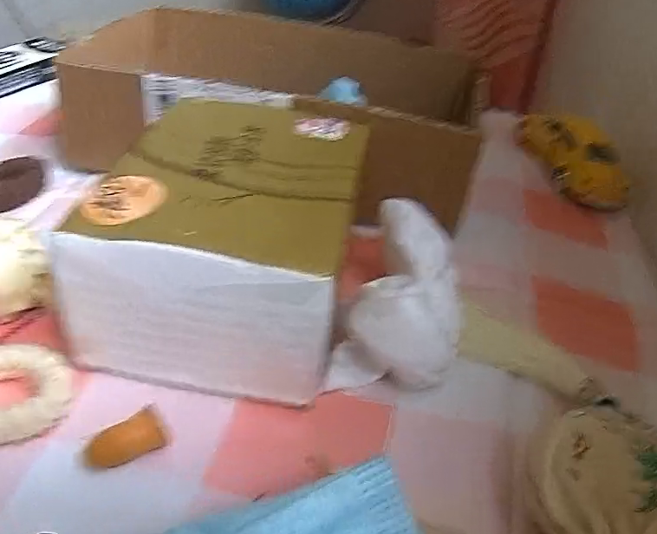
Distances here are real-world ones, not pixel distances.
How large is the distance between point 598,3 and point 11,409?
0.66 meters

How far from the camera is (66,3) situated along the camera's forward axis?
1341 millimetres

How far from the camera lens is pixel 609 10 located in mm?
555

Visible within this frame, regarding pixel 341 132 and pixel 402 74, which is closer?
pixel 341 132

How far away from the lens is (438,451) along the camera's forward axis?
8.56 inches

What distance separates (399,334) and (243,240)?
6.6 centimetres

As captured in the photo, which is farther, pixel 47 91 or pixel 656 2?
pixel 47 91

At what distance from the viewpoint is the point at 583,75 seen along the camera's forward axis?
0.62 m

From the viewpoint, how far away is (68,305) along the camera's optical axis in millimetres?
213

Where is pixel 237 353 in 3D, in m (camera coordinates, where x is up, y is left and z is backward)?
(-0.029, 0.030, -0.213)

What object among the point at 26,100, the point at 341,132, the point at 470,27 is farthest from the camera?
the point at 470,27

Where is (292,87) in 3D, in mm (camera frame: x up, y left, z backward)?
(125, 23, -434)

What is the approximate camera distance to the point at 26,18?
1.37 meters

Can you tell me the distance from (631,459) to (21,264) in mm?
235

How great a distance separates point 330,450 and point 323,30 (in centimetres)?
29.7

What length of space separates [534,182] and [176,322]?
29.5 centimetres

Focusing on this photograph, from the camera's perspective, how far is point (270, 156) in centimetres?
25.1

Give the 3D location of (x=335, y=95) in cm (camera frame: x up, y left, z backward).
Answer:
(10.0, -0.5, -36.9)

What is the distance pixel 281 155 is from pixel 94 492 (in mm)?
145

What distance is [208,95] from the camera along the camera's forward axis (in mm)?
308

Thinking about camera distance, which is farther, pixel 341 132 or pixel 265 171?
pixel 341 132

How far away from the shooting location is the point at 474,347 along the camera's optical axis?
0.868 ft

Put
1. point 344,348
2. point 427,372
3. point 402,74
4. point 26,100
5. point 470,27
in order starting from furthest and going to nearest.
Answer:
point 470,27
point 26,100
point 402,74
point 344,348
point 427,372
